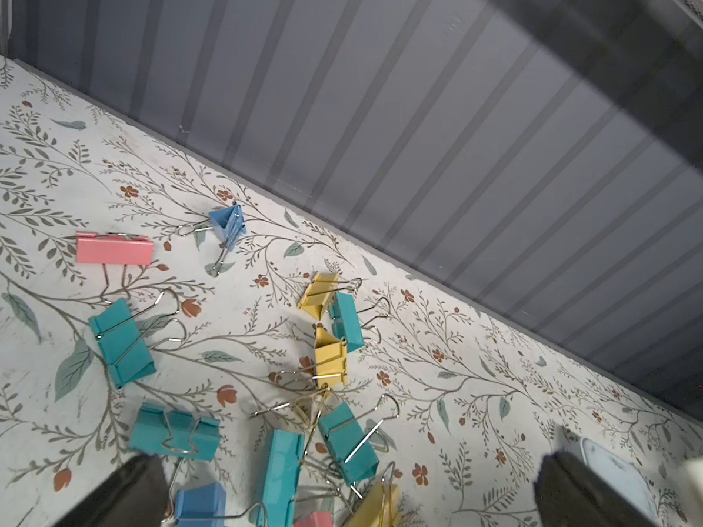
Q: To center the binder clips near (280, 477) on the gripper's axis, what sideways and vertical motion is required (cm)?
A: Left by 4.2 cm, then down by 15.0 cm
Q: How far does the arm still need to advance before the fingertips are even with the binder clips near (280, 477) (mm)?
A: 103 mm
